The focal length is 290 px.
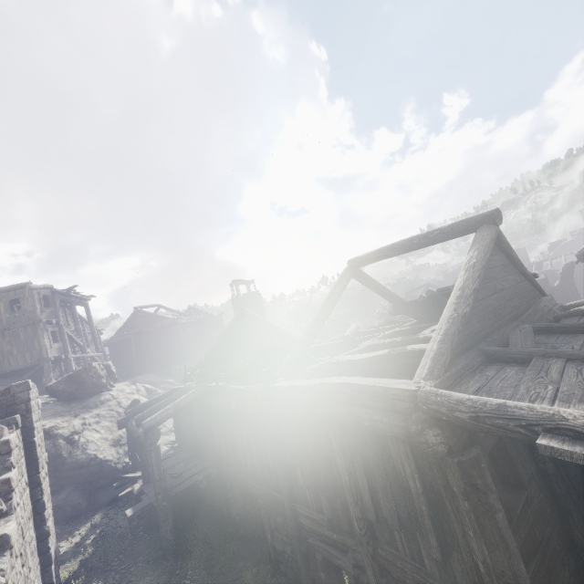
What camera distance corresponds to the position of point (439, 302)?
11727 mm

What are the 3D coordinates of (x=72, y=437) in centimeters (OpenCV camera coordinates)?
(-1094, 725, 1455)

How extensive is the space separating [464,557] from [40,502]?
36.5 feet

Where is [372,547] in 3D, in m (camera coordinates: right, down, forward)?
(1.50, 4.74, 5.43)

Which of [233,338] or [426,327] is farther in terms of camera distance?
[233,338]

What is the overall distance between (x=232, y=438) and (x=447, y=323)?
8024mm

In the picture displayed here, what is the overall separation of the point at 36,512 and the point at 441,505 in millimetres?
11079

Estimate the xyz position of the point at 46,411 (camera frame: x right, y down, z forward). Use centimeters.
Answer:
(-1287, 630, 1534)

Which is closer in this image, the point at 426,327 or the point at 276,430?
the point at 276,430

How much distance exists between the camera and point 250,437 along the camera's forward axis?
895 cm

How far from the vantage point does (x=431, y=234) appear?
834cm

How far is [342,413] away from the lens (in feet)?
18.5

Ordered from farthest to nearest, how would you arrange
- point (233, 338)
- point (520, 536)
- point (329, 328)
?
point (329, 328) > point (233, 338) > point (520, 536)

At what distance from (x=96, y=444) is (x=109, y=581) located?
7.51 metres

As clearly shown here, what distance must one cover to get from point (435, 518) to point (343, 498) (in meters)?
2.10

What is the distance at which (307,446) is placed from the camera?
6.70 meters

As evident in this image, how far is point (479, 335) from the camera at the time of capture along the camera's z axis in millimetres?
5988

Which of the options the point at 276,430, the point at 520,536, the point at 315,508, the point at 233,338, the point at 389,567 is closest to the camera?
the point at 520,536

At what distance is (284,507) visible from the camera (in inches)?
299

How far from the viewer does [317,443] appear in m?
6.43

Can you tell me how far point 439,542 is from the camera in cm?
430

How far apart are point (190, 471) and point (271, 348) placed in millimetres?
6369

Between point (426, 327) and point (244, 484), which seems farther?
point (426, 327)
